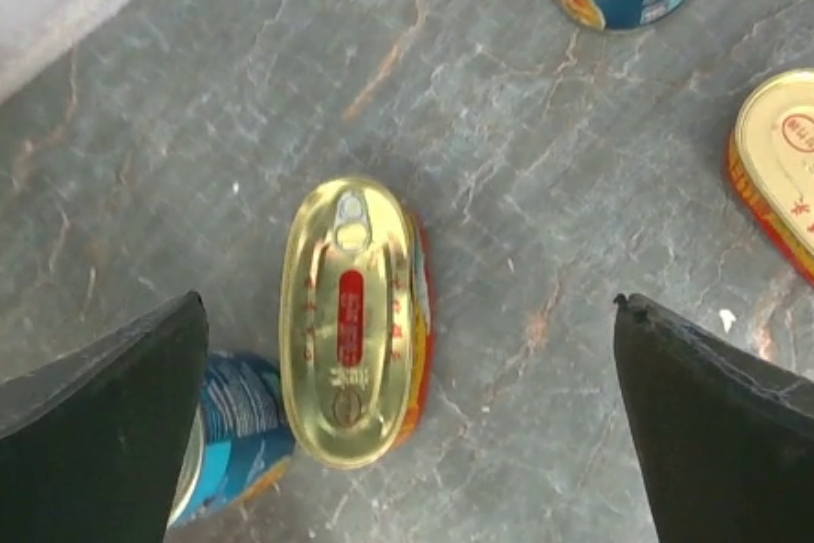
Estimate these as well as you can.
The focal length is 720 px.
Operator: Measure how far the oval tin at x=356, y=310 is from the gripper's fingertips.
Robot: About 22.1 cm.
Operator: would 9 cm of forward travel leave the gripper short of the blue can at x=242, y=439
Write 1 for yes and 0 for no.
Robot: 0
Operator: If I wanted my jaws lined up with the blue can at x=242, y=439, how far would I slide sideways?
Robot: 7.9 cm to the left.
